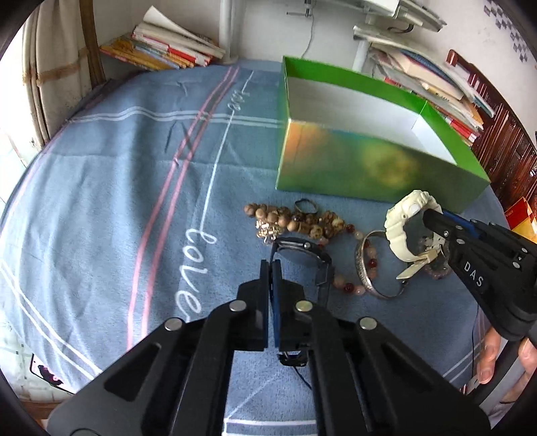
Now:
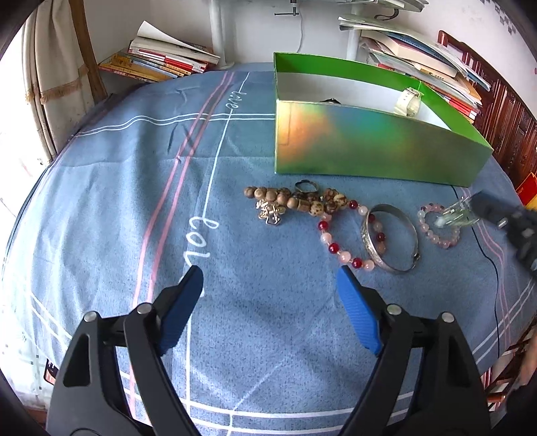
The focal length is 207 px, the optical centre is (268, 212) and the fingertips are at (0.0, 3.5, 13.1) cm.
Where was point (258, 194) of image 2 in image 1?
[260, 215]
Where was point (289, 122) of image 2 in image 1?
[297, 144]
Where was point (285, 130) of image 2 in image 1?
[292, 150]
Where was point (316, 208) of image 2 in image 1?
[315, 233]
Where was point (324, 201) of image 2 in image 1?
[323, 225]
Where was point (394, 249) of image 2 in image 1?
[384, 275]
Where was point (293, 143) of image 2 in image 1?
[298, 163]
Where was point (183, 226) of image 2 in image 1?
[179, 239]
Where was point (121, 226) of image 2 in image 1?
[114, 230]
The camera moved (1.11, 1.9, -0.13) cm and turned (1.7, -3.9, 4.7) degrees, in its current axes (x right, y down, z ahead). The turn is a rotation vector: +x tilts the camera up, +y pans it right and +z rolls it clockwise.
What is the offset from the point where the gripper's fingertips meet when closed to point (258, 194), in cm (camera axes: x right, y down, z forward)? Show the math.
In image 1: (260, 215)
Lens distortion: small
Corrected for the turn = (260, 215) rotated by (-1.7, 3.9, -4.7) degrees = (275, 221)
Disparity in y = 221 - 194 = 27 px
Pixels from centre = 221 - 212 = 9 px
Depth = (focal length * move down - pixels from centre * move ahead) / disparity = (207 * 1.9 - 9 * (-0.13)) / 27 = (393.3 - (-1.17)) / 27 = 394.47 / 27 = 14.6 cm
Right of the camera = (x - centre x) * depth / focal length = (258 - 268) * 14.6 / 207 = -0.7 cm
Down from the camera = (y - centre y) * depth / focal length = (194 - 212) * 14.6 / 207 = -1.3 cm
From the fingertips = (right, down, depth) - fingertips = (-0.7, -1.3, 14.6) - (0.0, 3.5, 13.1) = (-0.7, -4.8, 1.5) cm
Between the fingers? no
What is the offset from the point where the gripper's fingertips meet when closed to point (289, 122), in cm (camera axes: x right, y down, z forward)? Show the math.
In image 1: (297, 144)
Lens distortion: too large to triangulate
Estimated depth: about 14.1 cm
Right of the camera: about 1.5 cm
Down from the camera: about -6.6 cm
From the fingertips = (right, down, depth) - fingertips = (1.5, -6.6, 14.1) - (0.0, 3.5, 13.1) = (1.5, -10.1, 1.0) cm
Between the fingers? no
